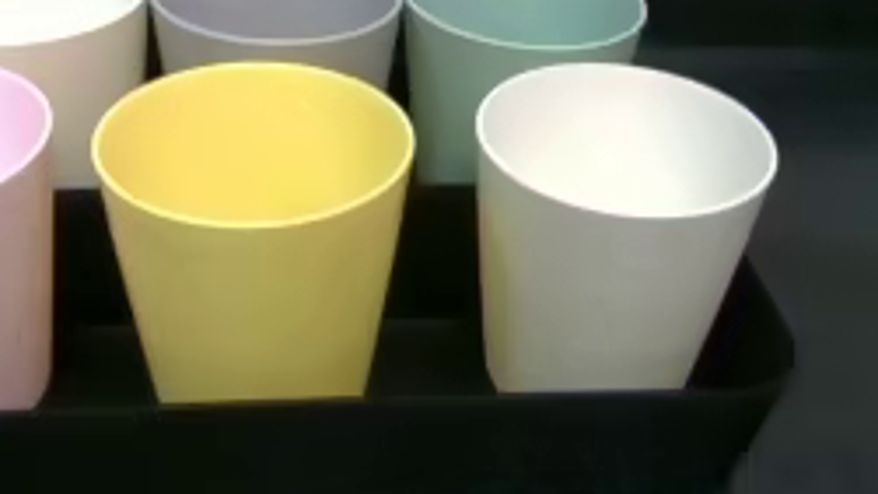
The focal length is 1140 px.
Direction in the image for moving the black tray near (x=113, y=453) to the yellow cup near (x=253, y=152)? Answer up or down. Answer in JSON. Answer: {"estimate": "up"}
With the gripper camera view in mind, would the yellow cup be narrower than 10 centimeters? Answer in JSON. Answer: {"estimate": true}
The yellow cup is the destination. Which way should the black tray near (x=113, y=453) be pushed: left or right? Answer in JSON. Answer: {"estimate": "right"}
